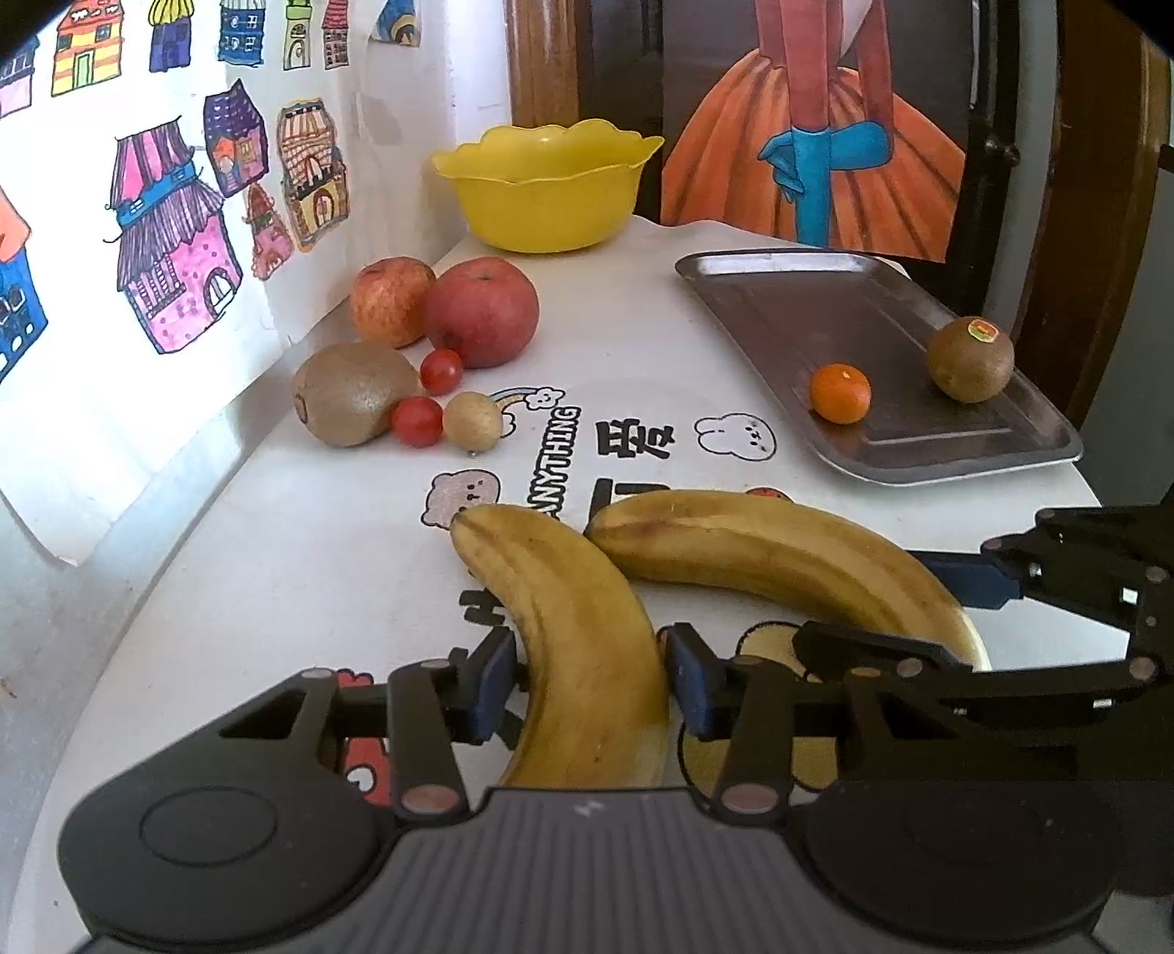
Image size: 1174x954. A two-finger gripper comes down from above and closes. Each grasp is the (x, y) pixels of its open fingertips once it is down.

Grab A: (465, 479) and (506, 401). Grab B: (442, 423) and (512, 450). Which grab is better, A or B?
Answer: A

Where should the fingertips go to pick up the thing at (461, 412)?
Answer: [[430, 449], [520, 423]]

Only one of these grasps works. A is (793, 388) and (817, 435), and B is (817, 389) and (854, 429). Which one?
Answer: B

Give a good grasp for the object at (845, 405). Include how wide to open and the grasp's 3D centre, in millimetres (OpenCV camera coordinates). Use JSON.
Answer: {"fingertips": [[791, 399], [876, 411]], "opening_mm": 50, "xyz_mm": [130, -56, 266]}

